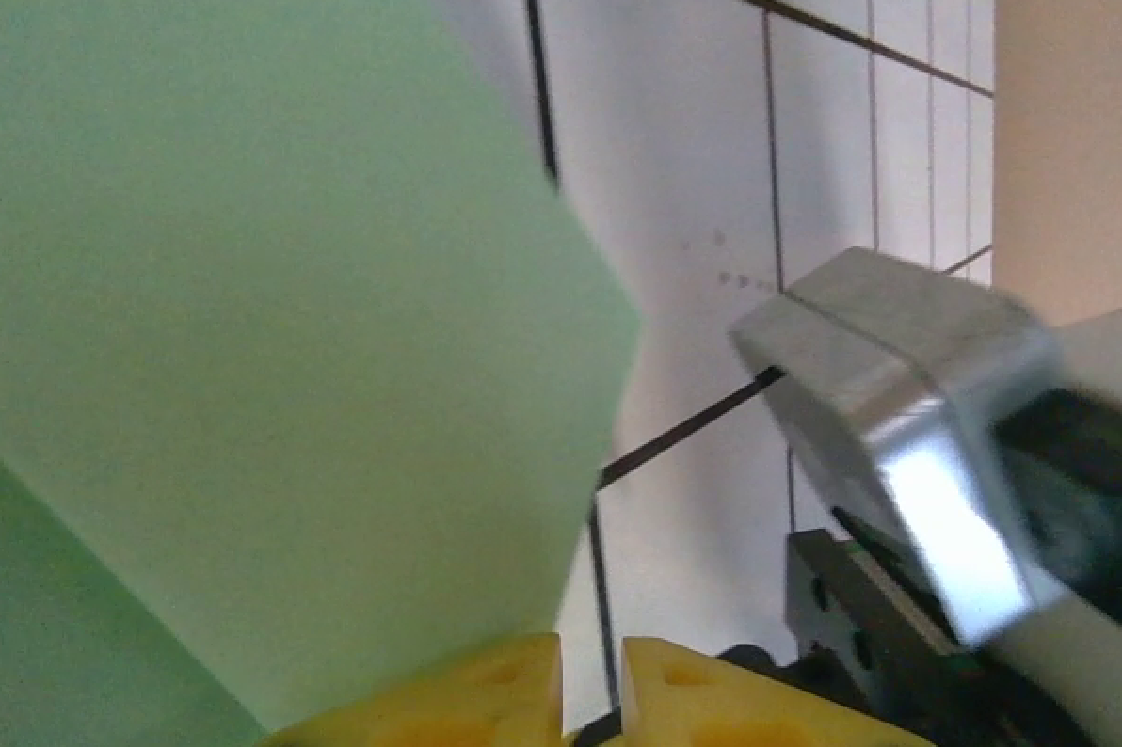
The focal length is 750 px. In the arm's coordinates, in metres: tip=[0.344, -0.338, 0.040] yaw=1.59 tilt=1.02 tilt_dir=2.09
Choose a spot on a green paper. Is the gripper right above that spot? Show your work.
Green paper: at (307, 339)
Where the gripper would land: (425, 626)
Offset right in the image ~ -0.019 m
Offset up in the image ~ 0.042 m
Image right, in the arm's axes = (cos(yaw), sin(yaw)) = (cos(1.59), sin(1.59)) = (-0.019, 1.000)
Image up, in the arm's axes = (-sin(yaw), cos(yaw)) = (-1.000, -0.019)
Move = offset right * image right + offset up * image up = -0.019 * (-0.019, 1.000) + 0.042 * (-1.000, -0.019) = (-0.042, -0.020) m
New position = tip + move = (0.344, -0.338) + (-0.042, -0.020) = (0.302, -0.358) m
Length of the move = sqrt((-0.042)**2 + (-0.020)**2) = 0.047 m
Lined up (within 0.02 m)? 0.047 >= 0.02, so no
